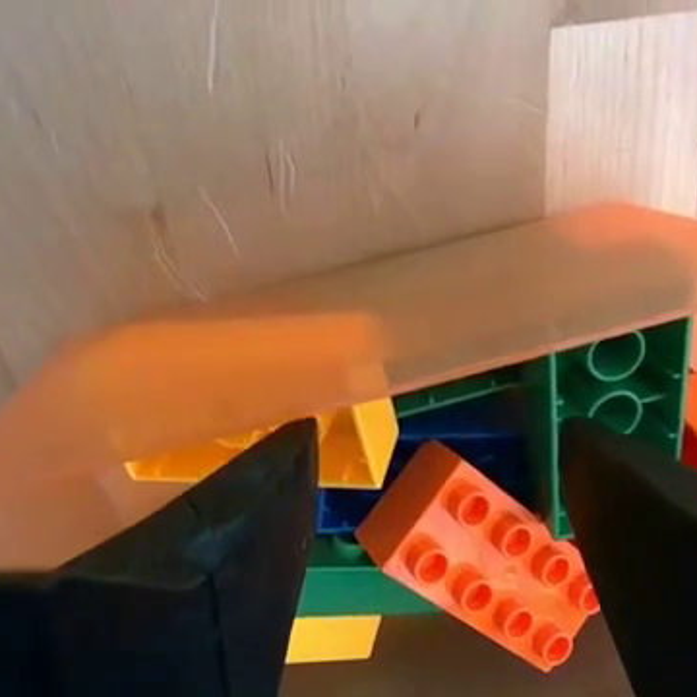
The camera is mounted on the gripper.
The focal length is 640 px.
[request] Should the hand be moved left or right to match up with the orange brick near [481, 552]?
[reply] right
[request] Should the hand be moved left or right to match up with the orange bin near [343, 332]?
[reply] left
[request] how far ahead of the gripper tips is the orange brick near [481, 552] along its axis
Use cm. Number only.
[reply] 3.0
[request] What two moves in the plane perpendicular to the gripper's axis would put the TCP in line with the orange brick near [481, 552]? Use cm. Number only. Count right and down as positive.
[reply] [1.3, 4.3]
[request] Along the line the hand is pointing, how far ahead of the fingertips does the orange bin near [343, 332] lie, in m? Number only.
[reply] 0.017
